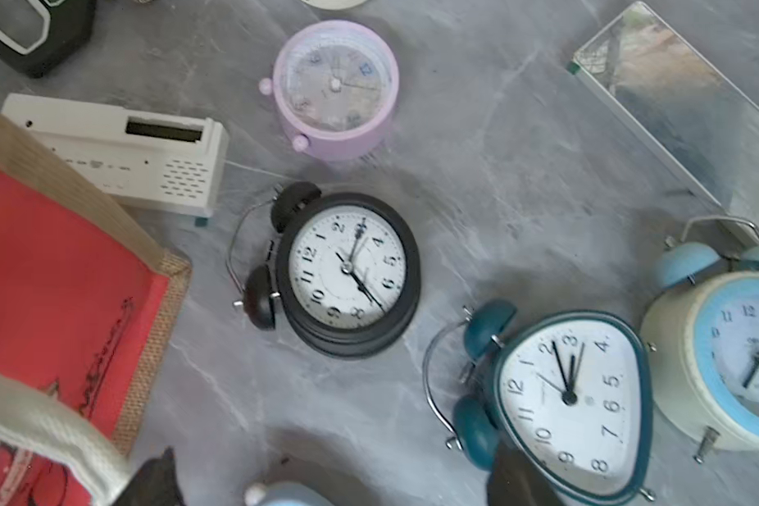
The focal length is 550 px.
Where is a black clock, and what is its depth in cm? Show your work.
Position in the image: (340, 271)
Edges: (270, 248), (418, 299)
Apparent size = sqrt((418 - 270)^2 + (299 - 248)^2) = 157 px
True size: about 8.6 cm
Depth = focal length * true size / apparent size = 550 * 8.6 / 157 = 30.1 cm
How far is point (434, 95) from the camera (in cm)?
39.3
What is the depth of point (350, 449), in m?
0.32
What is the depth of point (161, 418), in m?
0.33
